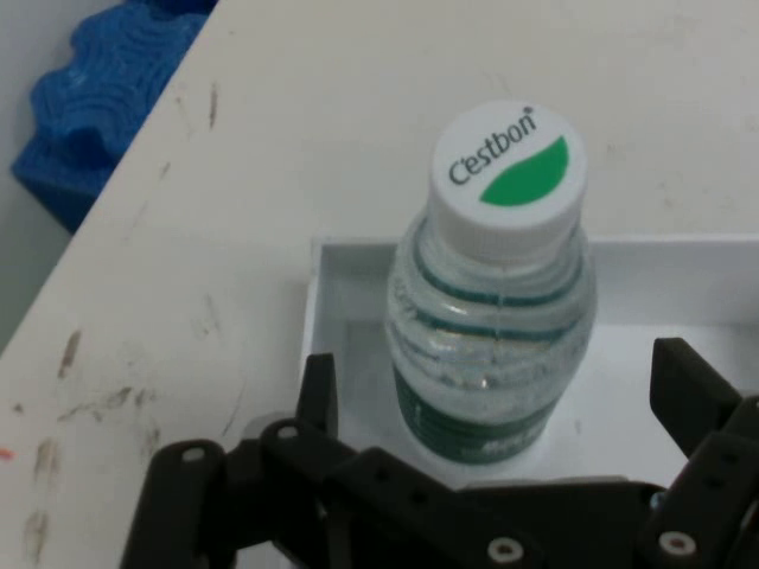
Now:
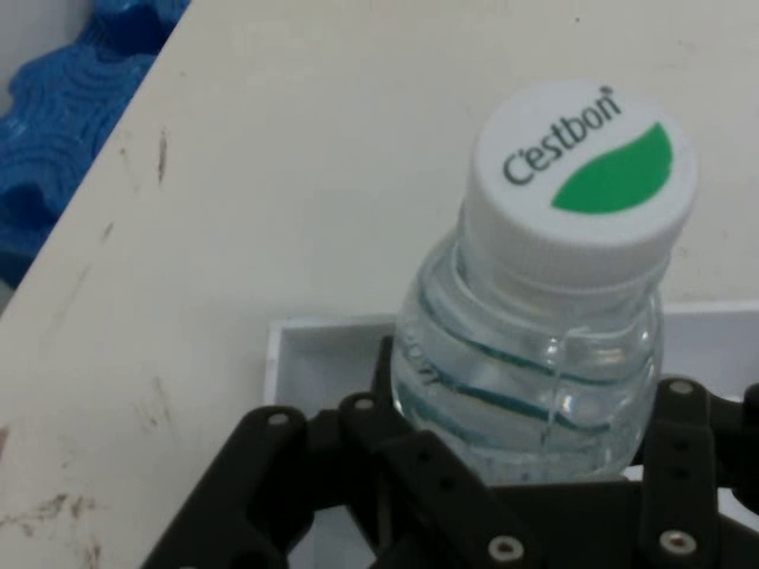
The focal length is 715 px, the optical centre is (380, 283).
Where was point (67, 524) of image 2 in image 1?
[131, 411]
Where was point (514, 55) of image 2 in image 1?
[531, 24]
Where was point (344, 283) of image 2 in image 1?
[371, 222]
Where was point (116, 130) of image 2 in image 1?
[172, 81]
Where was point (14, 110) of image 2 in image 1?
[75, 62]
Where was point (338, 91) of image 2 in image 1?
[371, 53]
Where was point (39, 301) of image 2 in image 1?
[106, 227]
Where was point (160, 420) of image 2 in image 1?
[211, 330]
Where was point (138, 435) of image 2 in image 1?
[191, 342]
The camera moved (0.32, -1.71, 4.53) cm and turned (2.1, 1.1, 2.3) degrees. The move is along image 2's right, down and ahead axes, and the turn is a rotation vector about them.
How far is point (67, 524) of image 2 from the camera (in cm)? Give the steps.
Match in image 1: (131, 411)
Lens distortion: small
With the camera's turn undone = (131, 411) rotated by (-2.1, -1.1, -2.3) degrees = (120, 450)
Shift in y = 450 - 524 = -74 px
Pixels from centre = 450 - 283 = 167 px
Depth = (focal length · move down - pixels from centre · move ahead) / shift = (715 · (-1.71) - 167 · 4.53) / (-74) = (-1222.65 - 756.51) / (-74) = -1979.16 / (-74) = 26.7 cm
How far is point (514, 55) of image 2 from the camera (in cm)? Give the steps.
Match in image 1: (531, 24)
Lens distortion: small
With the camera's turn undone = (531, 24) rotated by (-2.1, -1.1, -2.3) degrees = (505, 49)
Shift in x = 505 - 514 = -9 px, too small to triangulate
Depth by eye ≈ 36.5 cm
